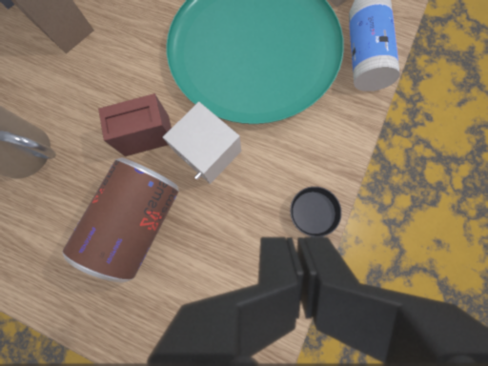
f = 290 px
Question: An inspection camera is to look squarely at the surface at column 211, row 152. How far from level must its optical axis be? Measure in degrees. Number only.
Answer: 90

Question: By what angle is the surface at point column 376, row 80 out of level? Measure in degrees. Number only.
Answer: 90

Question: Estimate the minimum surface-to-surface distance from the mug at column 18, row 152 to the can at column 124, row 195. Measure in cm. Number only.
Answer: 7.2

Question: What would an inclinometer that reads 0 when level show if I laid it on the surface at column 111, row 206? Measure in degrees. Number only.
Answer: 2

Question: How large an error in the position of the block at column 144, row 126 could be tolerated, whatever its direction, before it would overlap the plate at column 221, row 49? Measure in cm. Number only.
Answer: 3.1

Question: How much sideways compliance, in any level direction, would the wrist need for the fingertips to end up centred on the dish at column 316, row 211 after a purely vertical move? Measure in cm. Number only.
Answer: 7.3

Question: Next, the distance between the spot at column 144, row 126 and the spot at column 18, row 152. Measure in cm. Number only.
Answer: 14.6

